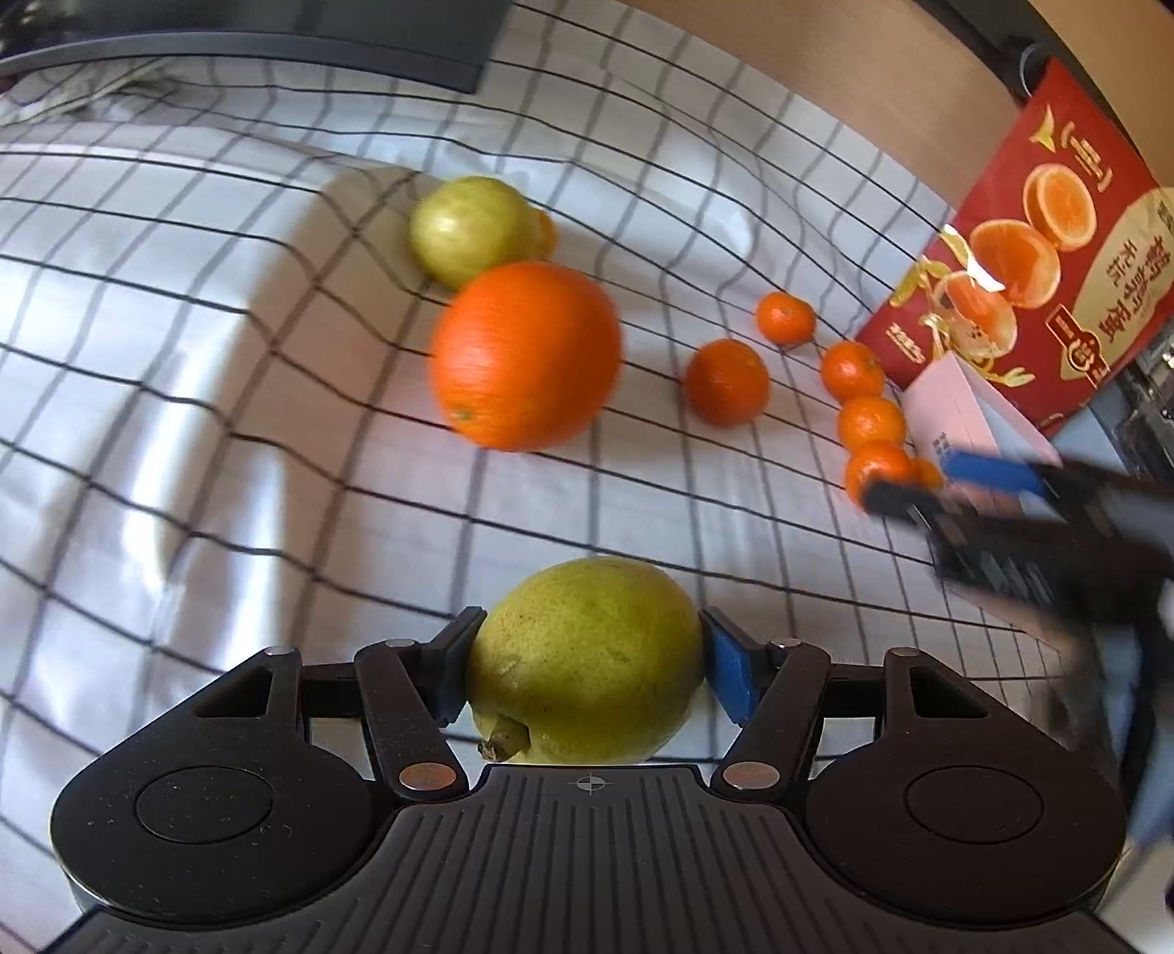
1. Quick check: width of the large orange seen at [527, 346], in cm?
6.9cm
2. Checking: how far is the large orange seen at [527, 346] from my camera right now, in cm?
17.3cm
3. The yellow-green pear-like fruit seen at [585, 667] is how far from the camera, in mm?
107mm
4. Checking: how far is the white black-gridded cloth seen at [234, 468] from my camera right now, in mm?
154mm
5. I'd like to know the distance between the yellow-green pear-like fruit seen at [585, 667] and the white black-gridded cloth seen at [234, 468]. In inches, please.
5.2in
